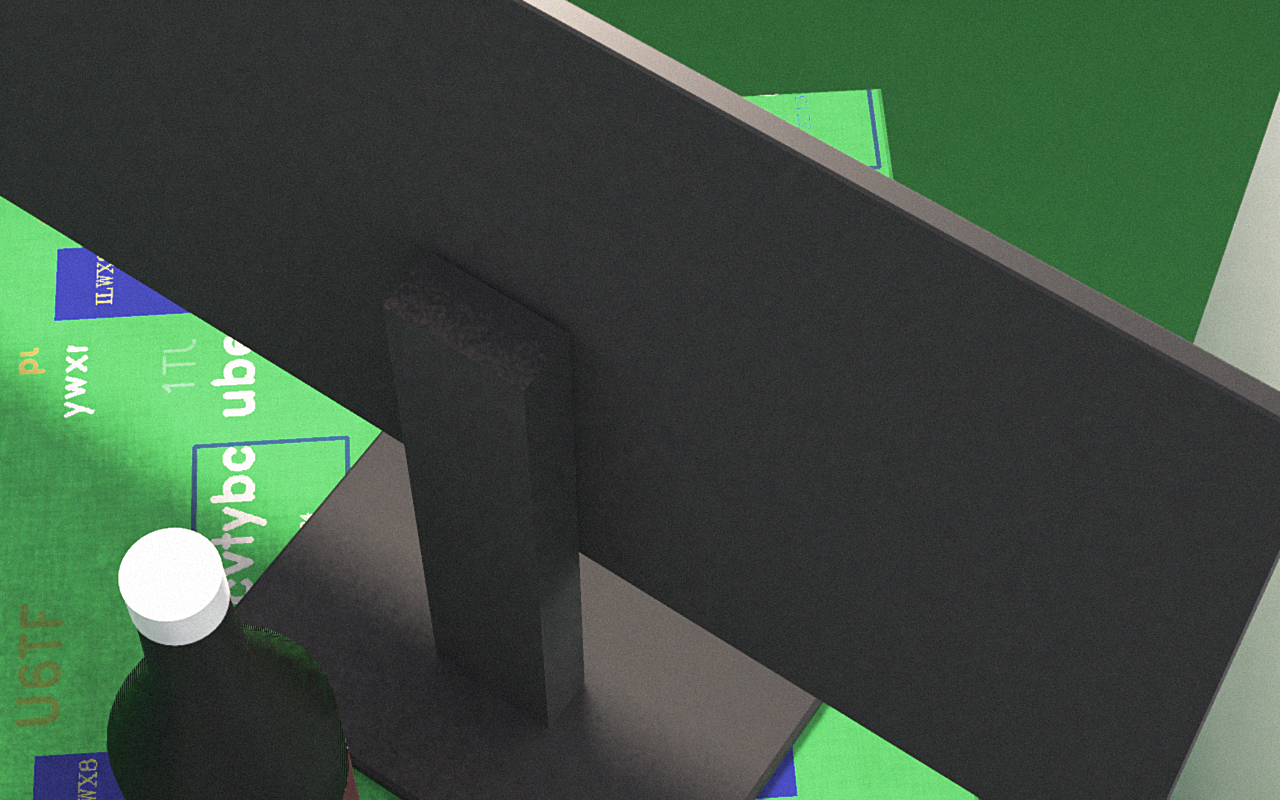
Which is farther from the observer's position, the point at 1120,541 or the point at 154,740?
the point at 154,740

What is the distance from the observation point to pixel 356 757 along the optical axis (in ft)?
3.542

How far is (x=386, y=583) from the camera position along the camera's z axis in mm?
1117

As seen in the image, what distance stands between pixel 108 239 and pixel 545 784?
27.1 cm

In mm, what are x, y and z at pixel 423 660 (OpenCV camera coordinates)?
(-87, 105, 1100)

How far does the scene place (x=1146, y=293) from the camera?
201.6 centimetres

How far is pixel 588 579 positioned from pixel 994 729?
26.0 centimetres

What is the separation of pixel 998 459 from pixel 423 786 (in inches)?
15.21

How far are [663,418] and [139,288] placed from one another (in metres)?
0.403

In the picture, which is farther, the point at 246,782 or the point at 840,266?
the point at 246,782

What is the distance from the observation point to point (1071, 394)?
714mm

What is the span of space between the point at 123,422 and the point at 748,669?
0.952 ft

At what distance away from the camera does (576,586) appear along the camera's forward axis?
1.015 m

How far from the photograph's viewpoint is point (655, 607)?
3.649 ft

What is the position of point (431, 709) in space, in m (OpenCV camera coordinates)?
(-0.083, 0.123, 1.090)

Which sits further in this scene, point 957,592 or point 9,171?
point 9,171

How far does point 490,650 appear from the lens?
1055 mm

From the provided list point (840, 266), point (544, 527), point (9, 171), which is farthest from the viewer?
point (9, 171)

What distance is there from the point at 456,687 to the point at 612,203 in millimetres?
361

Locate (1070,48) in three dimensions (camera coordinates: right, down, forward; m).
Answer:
(0.335, -0.274, 2.127)

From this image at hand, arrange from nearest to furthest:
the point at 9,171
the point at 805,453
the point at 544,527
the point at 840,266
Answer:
the point at 840,266
the point at 805,453
the point at 544,527
the point at 9,171

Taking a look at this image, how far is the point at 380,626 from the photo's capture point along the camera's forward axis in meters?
1.108

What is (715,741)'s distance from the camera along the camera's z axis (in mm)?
1083
